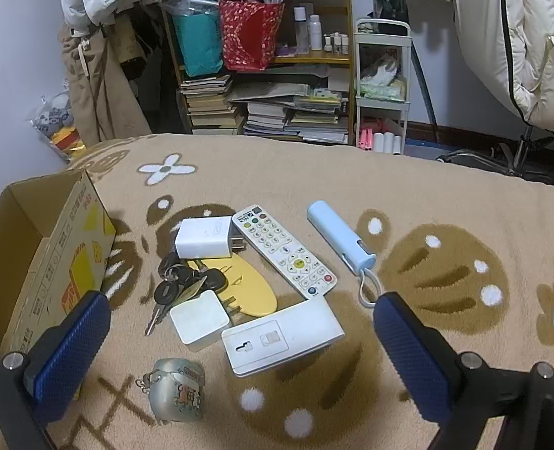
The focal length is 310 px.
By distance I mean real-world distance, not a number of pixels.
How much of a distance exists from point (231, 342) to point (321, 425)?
0.371 ft

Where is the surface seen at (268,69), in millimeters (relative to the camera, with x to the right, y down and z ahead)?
(-20, -573, 1055)

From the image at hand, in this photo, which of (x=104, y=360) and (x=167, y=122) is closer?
(x=104, y=360)

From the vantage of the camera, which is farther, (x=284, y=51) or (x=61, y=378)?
(x=284, y=51)

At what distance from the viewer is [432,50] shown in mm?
1042

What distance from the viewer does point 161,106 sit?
1.245 metres

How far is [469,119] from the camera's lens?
119.4 cm

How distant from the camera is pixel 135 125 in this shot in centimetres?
114.2

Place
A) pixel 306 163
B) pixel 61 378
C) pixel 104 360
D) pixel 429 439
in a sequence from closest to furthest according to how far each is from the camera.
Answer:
pixel 61 378
pixel 429 439
pixel 104 360
pixel 306 163

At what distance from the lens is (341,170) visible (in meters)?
0.475

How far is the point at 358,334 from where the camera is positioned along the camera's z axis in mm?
284

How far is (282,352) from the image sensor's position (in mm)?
264

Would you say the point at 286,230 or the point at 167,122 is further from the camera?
the point at 167,122

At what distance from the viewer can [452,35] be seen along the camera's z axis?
3.167 ft

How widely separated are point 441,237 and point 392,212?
0.250 feet

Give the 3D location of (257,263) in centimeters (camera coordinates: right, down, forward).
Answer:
(-2.2, 4.4, 35.5)

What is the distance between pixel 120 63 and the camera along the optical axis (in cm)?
98.9

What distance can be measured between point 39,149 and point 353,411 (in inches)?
58.07

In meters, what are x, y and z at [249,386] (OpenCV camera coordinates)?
(-0.021, 0.146, 0.254)

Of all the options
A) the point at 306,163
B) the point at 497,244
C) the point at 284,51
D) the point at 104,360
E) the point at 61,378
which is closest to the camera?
the point at 61,378

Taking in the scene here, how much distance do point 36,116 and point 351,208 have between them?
1277mm

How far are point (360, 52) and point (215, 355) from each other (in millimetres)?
1104

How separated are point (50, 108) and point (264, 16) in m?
0.949
